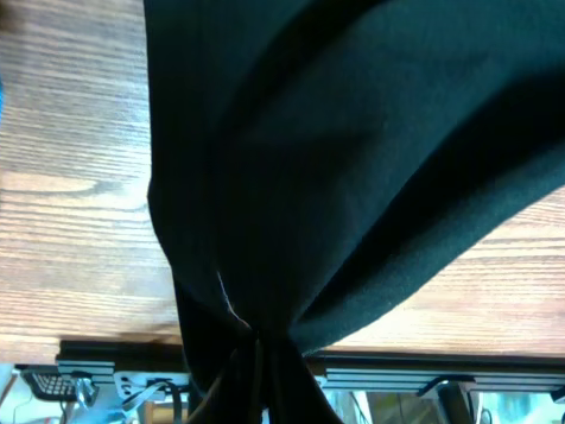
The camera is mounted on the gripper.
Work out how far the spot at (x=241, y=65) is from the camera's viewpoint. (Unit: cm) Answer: 17
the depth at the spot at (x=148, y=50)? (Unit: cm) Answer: 16
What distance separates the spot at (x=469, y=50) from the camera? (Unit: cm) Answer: 18
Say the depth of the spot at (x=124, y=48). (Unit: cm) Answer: 16
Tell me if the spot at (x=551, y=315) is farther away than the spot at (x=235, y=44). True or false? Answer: True
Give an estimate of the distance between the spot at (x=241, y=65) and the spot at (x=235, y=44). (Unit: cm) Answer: 1
